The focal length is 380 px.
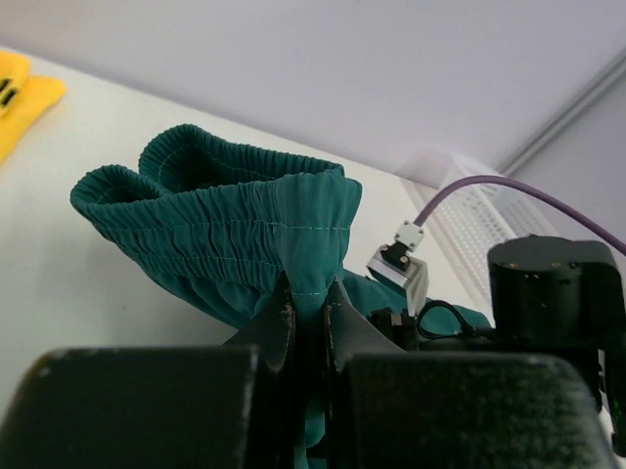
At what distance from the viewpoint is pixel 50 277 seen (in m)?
0.29

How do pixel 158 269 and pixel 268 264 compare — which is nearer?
pixel 268 264

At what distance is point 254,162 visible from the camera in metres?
0.21

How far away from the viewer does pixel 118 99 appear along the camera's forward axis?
46.6 centimetres

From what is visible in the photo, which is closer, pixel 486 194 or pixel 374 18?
pixel 374 18

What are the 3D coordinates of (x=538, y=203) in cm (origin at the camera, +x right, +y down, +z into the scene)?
(47.9, -5.9, 81.7)

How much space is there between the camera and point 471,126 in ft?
2.39

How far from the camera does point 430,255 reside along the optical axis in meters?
0.63

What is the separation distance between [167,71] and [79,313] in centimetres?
34.3

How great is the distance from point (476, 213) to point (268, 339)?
2.154ft

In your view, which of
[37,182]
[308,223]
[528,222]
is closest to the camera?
[308,223]

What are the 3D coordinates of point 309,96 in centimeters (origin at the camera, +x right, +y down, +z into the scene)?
(-0.8, -20.4, 58.1)

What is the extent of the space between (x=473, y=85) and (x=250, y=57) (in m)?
0.38

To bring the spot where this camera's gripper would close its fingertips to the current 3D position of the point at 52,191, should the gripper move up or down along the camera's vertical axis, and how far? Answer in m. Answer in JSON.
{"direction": "up", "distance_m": 0.052}

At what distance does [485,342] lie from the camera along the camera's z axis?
0.25m

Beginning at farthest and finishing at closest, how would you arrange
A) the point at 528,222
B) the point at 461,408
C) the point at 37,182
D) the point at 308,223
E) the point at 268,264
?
the point at 528,222 → the point at 37,182 → the point at 268,264 → the point at 308,223 → the point at 461,408

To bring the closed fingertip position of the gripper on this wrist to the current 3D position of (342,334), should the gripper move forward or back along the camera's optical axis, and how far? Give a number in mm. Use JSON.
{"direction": "back", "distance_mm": 62}

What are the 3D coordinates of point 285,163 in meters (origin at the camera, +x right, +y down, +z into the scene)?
(-0.015, -0.035, 0.198)

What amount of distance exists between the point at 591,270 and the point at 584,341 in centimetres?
4.3

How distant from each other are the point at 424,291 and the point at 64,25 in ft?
1.56

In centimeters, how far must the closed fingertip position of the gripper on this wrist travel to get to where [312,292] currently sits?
3.7

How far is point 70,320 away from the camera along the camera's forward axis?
274 millimetres

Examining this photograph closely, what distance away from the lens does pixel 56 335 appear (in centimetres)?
26.3

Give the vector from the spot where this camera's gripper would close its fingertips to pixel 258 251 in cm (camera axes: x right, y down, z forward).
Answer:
(-2.0, -1.0, 0.3)

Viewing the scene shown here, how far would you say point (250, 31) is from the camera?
1.588 feet

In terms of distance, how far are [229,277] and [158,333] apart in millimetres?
172

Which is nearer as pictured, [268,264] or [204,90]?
[268,264]
